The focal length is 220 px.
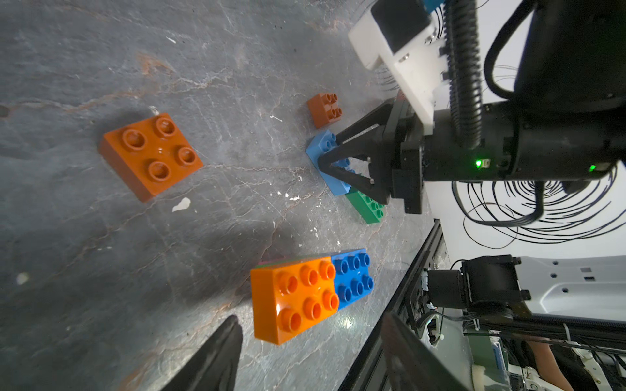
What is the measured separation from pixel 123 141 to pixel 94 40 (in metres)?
0.064

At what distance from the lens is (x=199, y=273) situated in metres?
0.132

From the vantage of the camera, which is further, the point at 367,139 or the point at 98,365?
the point at 367,139

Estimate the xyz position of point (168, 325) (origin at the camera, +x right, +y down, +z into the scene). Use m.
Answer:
(-0.075, 0.063, 0.116)

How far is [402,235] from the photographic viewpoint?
0.411m

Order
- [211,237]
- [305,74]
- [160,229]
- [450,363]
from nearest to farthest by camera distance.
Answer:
[160,229] < [211,237] < [305,74] < [450,363]

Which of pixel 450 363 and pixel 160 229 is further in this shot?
pixel 450 363

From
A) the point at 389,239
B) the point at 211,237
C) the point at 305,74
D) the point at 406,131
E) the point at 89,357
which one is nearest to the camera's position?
the point at 89,357

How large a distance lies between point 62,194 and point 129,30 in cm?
9.6

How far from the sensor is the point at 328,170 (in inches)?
8.92

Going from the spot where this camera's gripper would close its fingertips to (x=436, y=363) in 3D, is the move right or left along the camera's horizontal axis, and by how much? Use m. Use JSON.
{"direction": "right", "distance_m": 0.037}

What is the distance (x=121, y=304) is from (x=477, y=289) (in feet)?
1.428

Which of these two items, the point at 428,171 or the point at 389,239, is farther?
the point at 389,239

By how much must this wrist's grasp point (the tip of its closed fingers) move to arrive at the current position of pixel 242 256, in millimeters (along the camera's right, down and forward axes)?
(-48, -11, 60)

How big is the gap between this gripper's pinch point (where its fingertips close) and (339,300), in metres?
0.049

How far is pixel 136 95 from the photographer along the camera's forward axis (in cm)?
12.4

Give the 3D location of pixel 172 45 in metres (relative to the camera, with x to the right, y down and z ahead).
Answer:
(-0.092, -0.096, 0.146)

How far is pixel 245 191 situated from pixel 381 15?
14.4 cm

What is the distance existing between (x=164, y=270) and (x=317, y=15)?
0.354m

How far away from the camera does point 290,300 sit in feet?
0.354

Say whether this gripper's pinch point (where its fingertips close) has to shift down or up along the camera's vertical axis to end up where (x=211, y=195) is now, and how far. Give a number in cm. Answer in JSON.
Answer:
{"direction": "up", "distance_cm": 5.2}

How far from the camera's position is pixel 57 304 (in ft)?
0.293

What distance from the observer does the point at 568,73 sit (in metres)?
0.110

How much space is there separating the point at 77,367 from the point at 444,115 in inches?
9.91

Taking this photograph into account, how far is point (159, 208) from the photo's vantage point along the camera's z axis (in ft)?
0.403

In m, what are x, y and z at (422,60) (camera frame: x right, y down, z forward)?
(0.078, -0.090, 0.152)

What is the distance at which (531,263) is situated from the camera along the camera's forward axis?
0.318m
